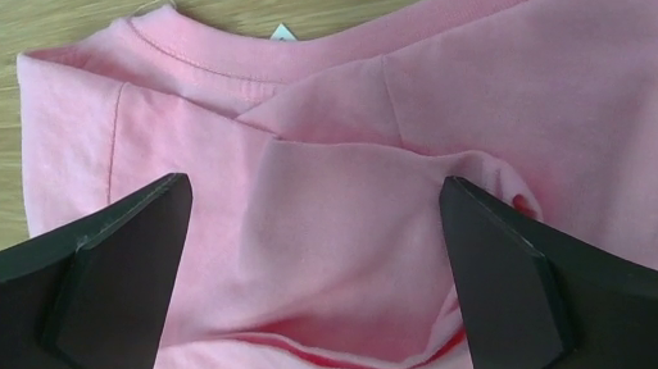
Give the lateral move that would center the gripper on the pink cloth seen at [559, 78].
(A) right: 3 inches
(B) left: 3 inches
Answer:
A
